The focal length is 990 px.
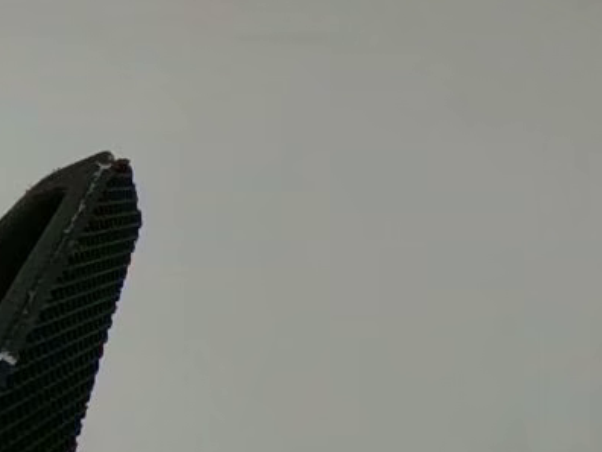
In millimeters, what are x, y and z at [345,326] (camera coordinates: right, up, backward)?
(15, -31, -312)

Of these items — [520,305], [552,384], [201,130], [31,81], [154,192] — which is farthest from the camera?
[31,81]

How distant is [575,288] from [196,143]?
166mm

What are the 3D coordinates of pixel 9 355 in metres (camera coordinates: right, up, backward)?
(-0.026, -0.012, -0.095)

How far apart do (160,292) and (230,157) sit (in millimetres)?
77

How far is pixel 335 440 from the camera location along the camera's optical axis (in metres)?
0.276

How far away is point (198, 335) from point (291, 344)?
1.18 inches

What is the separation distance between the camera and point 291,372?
0.299 meters

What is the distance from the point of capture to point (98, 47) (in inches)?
18.74

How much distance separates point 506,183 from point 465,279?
0.180ft

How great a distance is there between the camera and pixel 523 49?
0.435 meters

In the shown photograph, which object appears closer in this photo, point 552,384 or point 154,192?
point 552,384

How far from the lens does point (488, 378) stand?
0.287 meters

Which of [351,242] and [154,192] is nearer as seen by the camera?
[351,242]

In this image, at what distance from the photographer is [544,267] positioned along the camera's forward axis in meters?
0.321

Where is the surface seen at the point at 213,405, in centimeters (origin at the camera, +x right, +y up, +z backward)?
(-2.4, -5.2, -29.2)

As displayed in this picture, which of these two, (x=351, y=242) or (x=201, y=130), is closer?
(x=351, y=242)

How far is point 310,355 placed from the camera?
0.993ft

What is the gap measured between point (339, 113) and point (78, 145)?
105 millimetres

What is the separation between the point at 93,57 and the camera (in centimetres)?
46.8

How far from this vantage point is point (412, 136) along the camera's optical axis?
39.0cm

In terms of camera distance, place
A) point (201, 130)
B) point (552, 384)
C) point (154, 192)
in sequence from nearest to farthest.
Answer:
point (552, 384)
point (154, 192)
point (201, 130)

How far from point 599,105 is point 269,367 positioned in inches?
7.26
